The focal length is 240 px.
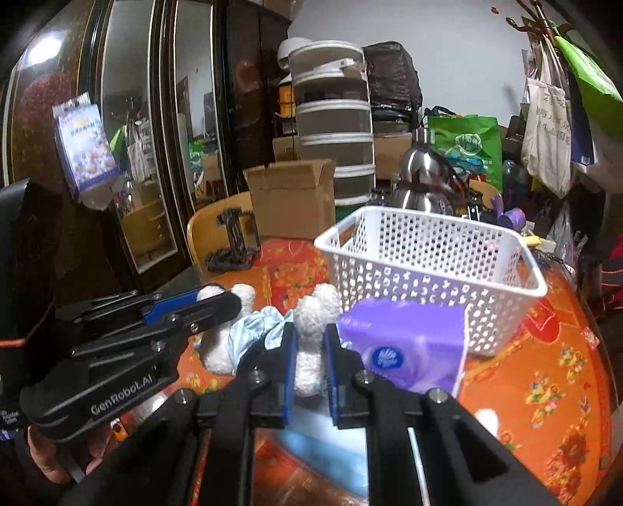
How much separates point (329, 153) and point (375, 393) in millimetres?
669

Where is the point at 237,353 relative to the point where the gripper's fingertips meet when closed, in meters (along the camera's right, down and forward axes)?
(-0.047, 0.020, 0.014)

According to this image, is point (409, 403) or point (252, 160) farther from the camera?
point (252, 160)

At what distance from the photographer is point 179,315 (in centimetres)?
11.5

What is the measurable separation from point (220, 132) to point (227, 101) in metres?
0.163

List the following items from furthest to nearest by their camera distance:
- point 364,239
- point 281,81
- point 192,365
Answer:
point 281,81 > point 364,239 > point 192,365

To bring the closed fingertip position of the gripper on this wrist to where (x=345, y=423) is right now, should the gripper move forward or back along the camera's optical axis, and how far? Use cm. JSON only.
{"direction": "back", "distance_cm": 6.2}

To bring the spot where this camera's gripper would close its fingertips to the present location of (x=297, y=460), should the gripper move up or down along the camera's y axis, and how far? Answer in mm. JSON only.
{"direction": "down", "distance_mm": 157}

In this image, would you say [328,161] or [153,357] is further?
[328,161]

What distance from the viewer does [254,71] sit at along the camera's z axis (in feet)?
3.016

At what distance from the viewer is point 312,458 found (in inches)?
6.21

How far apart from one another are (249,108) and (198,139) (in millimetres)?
900

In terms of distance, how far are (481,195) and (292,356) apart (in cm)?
81.7

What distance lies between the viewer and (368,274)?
11.08 inches

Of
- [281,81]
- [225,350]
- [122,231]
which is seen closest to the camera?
[225,350]

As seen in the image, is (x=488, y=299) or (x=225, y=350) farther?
(x=488, y=299)

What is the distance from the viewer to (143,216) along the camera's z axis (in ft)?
3.069

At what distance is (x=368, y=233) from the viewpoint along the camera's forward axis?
452 mm

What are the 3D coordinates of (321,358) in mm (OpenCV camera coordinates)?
(7, 51, 127)

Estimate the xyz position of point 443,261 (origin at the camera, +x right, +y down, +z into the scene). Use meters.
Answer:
(0.254, -0.011, 0.401)

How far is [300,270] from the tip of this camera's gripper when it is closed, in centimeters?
37.8

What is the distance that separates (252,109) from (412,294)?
1.226 metres

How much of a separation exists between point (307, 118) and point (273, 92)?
751 mm

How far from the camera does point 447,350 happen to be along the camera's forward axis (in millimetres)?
145

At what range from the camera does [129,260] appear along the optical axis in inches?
26.86

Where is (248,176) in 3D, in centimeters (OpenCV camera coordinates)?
(-16.4, -24.5, 60.5)

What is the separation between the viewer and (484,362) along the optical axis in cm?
23.9
